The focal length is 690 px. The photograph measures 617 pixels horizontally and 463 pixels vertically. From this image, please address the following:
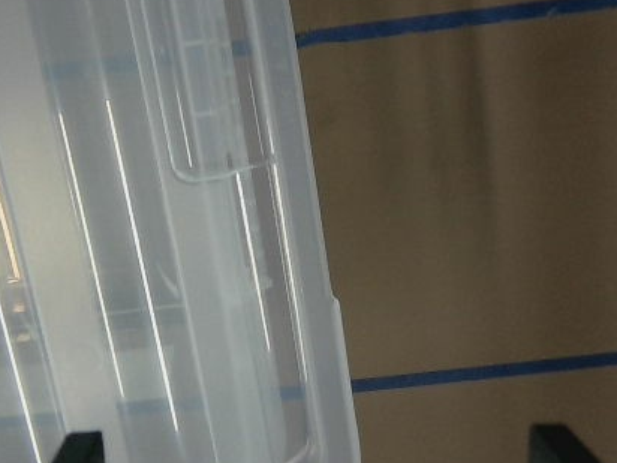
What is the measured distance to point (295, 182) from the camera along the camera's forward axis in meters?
0.275

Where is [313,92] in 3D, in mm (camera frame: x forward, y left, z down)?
(436, -3, -88)

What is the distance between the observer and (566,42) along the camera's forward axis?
0.434 meters

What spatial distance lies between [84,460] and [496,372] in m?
0.406

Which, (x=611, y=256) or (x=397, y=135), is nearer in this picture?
(x=397, y=135)

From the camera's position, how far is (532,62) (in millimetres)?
436

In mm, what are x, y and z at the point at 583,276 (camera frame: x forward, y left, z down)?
(478, -184, 30)

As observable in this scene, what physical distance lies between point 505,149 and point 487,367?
0.153 metres

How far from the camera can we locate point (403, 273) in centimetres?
47.2

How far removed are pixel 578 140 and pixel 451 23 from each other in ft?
0.369

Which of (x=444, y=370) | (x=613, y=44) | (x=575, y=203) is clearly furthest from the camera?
(x=444, y=370)

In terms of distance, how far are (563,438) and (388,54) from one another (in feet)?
1.067

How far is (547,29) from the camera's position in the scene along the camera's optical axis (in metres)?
0.431

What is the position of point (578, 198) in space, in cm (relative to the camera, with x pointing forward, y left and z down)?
(46.3, -17.6, -2.2)

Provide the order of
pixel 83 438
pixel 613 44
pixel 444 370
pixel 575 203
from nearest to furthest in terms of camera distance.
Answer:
pixel 83 438 < pixel 613 44 < pixel 575 203 < pixel 444 370

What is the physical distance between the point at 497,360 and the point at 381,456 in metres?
0.108

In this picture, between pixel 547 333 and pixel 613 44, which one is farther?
pixel 547 333

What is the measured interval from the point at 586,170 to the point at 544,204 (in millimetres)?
34

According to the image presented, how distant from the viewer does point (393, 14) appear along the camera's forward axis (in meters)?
0.424

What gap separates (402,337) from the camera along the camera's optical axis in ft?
1.594

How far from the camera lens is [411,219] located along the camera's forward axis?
1.516 feet

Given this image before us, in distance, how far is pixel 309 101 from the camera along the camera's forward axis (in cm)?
43.8

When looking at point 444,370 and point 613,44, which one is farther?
point 444,370
